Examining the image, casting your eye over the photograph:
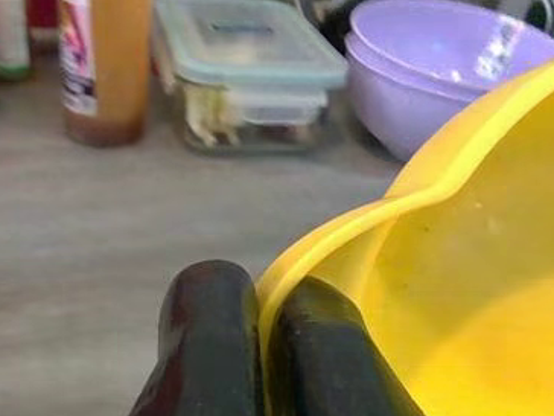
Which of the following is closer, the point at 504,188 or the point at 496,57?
the point at 504,188

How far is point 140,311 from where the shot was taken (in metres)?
0.27

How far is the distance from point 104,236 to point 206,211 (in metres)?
0.06

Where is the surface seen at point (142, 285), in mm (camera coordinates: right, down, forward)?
(-64, 37, 289)

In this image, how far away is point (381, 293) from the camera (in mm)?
135

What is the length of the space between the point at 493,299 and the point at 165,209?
0.744 ft

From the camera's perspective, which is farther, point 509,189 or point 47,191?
point 47,191

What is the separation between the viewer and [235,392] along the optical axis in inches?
2.49

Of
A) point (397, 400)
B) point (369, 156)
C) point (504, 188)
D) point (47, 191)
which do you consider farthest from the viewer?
point (369, 156)

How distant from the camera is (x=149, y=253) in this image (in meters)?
0.31

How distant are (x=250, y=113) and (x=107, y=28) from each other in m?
0.09

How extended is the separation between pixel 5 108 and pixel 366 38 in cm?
23.6

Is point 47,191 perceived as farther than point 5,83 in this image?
No

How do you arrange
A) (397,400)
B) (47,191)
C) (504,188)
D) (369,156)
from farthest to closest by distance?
(369,156) → (47,191) → (504,188) → (397,400)

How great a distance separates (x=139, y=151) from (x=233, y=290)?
12.57 inches

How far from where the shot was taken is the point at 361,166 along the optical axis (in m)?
0.42

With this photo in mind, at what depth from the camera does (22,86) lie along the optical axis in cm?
43.0

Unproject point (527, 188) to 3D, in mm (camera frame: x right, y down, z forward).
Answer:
(54, -4, 140)

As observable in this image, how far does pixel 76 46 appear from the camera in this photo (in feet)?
1.16

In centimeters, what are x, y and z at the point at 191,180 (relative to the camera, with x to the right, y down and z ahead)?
(-5.2, -1.6, 37.2)

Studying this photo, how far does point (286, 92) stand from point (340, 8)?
230 millimetres

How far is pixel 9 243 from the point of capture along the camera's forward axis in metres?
0.30

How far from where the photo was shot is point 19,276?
27.9 cm
